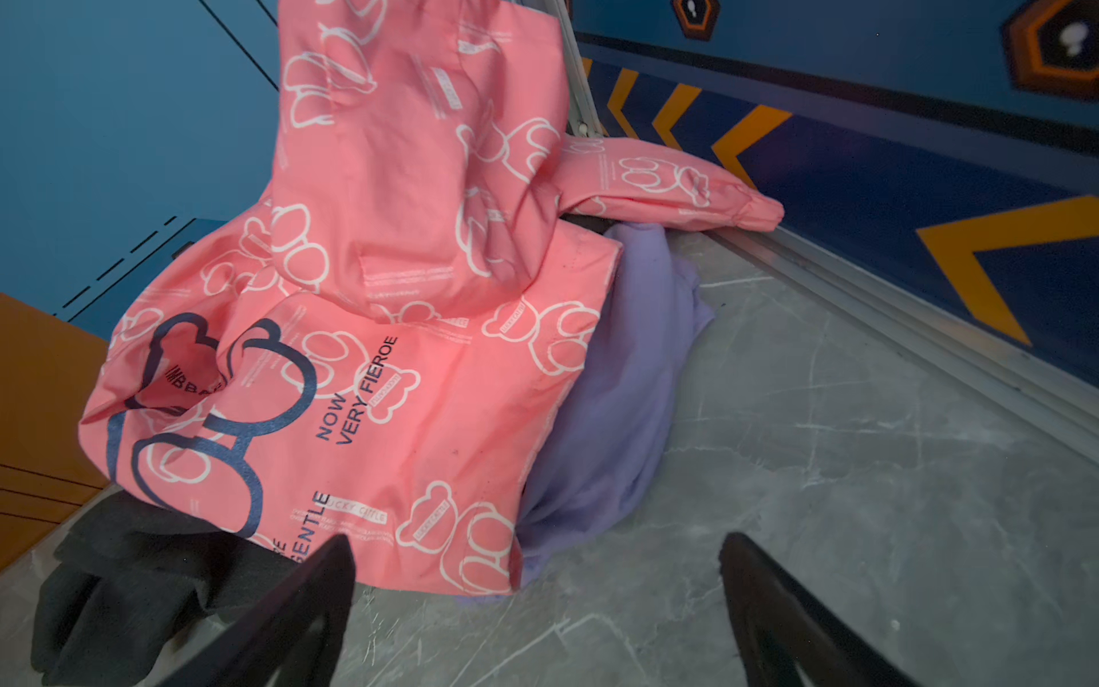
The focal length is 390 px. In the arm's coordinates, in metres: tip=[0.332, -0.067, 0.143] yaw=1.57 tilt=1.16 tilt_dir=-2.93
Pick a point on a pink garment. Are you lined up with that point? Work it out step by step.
Pink garment: pixel (387, 268)
Going straight down, the gripper lands at: (649, 598)
Error right in the picture: about -0.060 m
Error up in the picture: about 0.103 m
Picture right, in the arm's axes = (cos(yaw), sin(yaw)) = (cos(1.57), sin(1.57)) = (0.001, 1.000)
Picture up, in the arm's axes = (-sin(yaw), cos(yaw)) = (-1.000, 0.001)
Move = error right * picture right + error up * picture up = -0.060 * (0.001, 1.000) + 0.103 * (-1.000, 0.001) = (-0.103, -0.060) m
Target = tip + move = (0.332, -0.067) + (-0.103, -0.060) = (0.229, -0.127) m
Length of the move = sqrt((-0.103)^2 + (-0.060)^2) = 0.119 m
Lined up (within 0.02 m)? 0.119 >= 0.02, so no
